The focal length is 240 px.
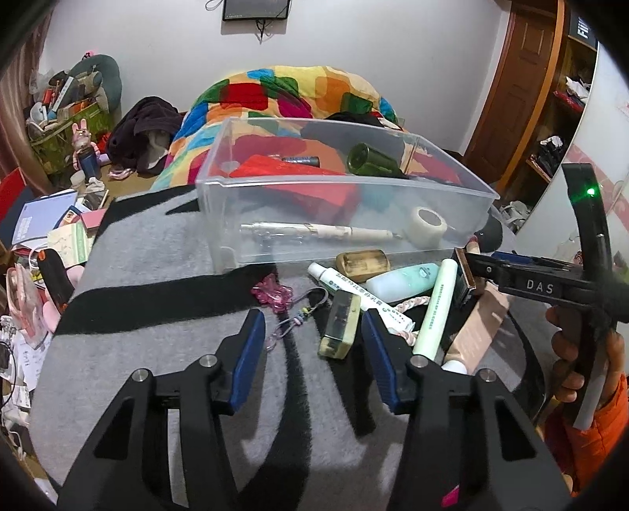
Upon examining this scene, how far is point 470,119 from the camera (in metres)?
1.782

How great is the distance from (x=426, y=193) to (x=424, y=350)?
0.109 m

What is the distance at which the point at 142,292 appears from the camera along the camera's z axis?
5.54 inches

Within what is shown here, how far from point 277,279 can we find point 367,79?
1877 mm

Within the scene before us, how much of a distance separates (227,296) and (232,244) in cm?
3.6

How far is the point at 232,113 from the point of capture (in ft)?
1.952

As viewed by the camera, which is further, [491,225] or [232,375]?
[491,225]

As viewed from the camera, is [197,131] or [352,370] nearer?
[352,370]

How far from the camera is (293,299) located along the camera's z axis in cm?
16.1

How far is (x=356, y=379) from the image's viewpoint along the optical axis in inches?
4.91

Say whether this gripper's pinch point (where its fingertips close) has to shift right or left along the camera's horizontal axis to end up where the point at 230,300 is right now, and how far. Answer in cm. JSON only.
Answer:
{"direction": "left", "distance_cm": 5.6}

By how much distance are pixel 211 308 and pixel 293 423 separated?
8.9 centimetres

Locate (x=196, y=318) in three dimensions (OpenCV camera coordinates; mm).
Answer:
(-76, 41, 138)

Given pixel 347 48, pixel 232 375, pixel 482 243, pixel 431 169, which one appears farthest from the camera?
pixel 347 48

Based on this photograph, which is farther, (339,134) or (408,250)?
(339,134)

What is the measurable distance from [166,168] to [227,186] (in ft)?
1.606

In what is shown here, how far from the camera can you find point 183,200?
8.79 inches

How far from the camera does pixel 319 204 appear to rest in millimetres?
150

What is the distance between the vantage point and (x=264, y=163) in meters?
0.245

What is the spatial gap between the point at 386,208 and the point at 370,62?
1822 millimetres

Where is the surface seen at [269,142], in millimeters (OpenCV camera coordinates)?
(-52, -129, 255)

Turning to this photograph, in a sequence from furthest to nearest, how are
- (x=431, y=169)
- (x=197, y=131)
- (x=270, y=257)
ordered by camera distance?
(x=197, y=131) → (x=431, y=169) → (x=270, y=257)

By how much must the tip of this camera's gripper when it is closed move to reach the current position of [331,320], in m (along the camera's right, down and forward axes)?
(0.009, 0.001, -0.005)

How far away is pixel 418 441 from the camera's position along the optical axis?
0.042m

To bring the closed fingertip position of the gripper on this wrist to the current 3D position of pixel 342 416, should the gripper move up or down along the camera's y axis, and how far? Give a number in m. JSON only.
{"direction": "down", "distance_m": 0.052}

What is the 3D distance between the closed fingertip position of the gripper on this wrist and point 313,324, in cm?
2.1

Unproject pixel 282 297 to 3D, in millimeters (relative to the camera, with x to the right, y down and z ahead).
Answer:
(-21, 29, 157)
